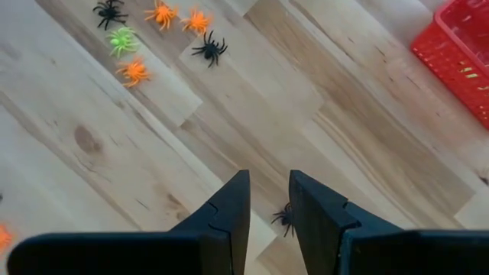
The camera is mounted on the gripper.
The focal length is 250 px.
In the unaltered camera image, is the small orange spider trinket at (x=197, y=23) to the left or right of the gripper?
left
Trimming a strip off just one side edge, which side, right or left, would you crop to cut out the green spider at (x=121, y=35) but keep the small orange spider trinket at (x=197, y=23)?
left
